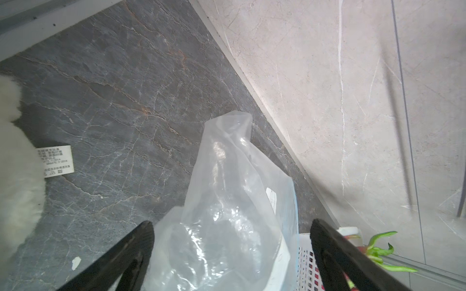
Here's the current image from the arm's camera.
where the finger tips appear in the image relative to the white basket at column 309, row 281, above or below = above
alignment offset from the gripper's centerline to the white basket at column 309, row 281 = right 156 mm; down 301 mm
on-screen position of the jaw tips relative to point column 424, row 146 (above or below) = below
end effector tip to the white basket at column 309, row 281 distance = 356 mm
